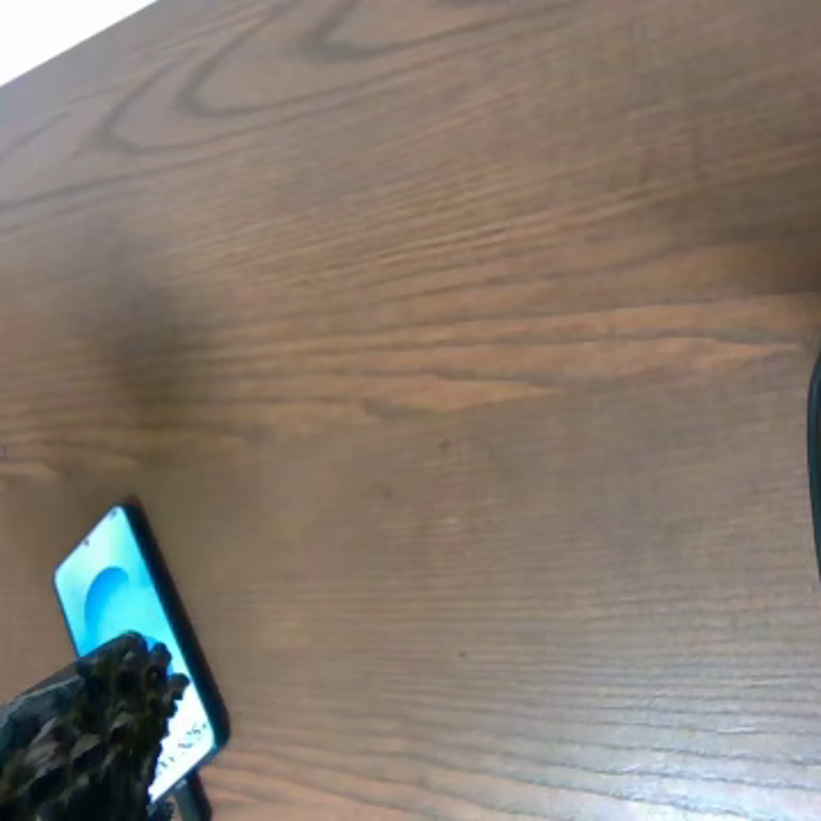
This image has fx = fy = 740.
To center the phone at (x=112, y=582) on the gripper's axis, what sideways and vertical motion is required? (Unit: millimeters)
Left: 225mm, down: 194mm
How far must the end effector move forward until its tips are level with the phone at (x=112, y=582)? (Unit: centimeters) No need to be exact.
27cm
